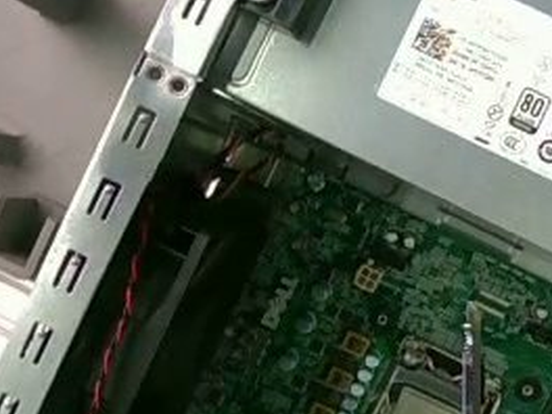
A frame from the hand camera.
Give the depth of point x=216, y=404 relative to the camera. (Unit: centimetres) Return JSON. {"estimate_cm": 39.2}
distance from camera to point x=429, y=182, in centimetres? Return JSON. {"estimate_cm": 23.8}
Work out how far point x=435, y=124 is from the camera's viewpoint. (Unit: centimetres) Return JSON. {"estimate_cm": 23.8}
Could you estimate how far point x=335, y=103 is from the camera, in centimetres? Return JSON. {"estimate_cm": 24.3}
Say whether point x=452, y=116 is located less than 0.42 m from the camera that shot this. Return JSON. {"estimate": true}
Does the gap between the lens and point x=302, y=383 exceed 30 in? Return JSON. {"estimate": false}
